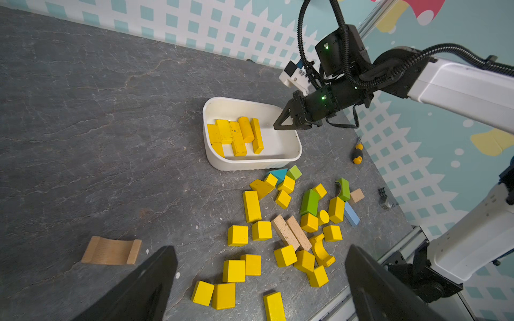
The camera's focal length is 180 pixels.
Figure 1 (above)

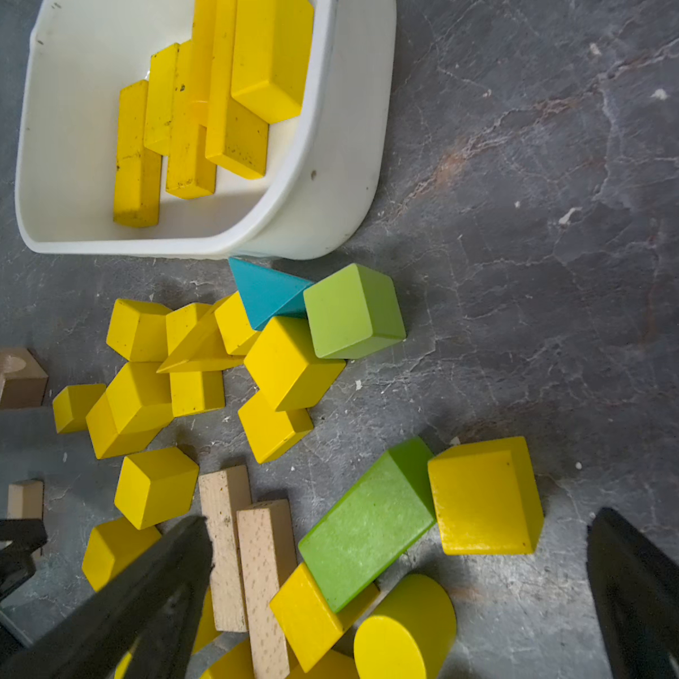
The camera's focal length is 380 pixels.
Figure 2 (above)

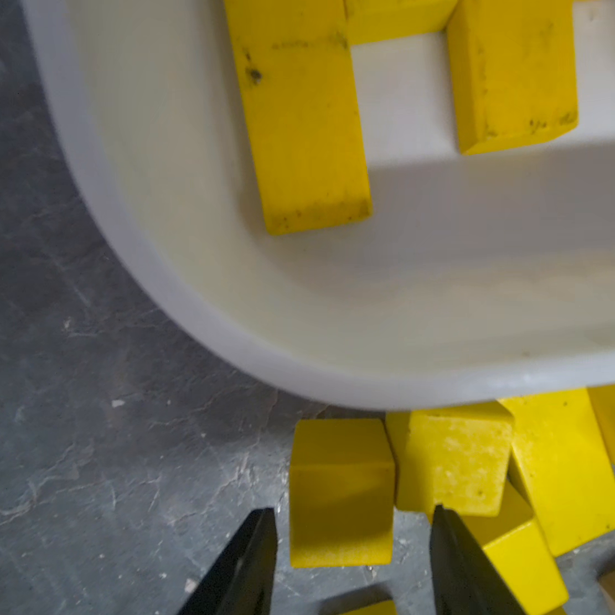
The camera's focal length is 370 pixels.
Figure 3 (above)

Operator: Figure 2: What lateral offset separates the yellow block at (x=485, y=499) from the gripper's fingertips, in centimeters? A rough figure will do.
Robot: right: 3
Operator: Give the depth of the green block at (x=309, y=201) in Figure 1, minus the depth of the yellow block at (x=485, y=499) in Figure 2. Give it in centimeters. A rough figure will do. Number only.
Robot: 32
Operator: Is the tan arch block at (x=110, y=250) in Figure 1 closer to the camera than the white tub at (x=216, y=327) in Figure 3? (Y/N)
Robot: N.
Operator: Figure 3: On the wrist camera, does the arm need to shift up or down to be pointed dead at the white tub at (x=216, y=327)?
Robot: up
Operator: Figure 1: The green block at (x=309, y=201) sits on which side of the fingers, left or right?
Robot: right
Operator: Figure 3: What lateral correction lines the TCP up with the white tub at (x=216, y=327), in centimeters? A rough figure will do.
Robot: left: 2
